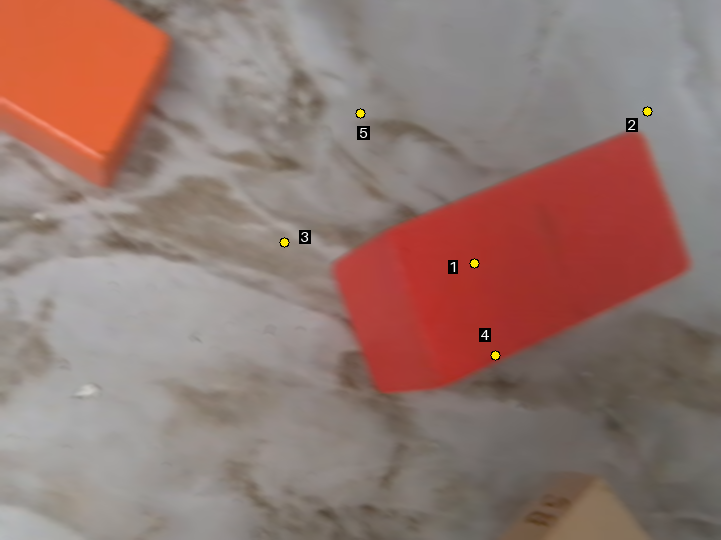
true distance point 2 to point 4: 9.5 cm.
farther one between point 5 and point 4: Point 5.
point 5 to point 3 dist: 3.5 cm.
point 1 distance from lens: 12.6 cm.
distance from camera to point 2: 18.8 cm.
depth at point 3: 14.4 cm.
